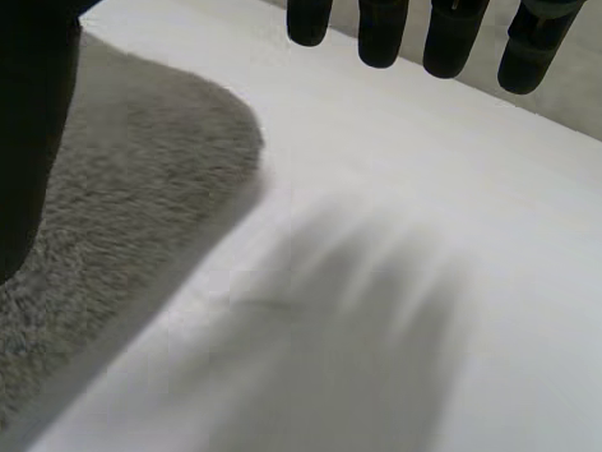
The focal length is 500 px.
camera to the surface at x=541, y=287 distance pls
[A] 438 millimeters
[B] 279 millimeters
[B] 279 millimeters
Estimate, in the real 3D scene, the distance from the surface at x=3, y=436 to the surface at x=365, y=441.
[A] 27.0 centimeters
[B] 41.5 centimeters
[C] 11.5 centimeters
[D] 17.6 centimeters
[C] 11.5 centimeters
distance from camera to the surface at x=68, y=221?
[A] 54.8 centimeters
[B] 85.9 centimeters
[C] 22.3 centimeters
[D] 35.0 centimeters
[C] 22.3 centimeters
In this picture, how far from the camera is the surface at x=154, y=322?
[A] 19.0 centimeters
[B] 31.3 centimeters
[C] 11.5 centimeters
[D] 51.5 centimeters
[A] 19.0 centimeters
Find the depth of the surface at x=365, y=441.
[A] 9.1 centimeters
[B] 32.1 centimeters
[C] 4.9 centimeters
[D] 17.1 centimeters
[D] 17.1 centimeters
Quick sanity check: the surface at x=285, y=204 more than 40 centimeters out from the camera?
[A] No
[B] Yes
[A] No
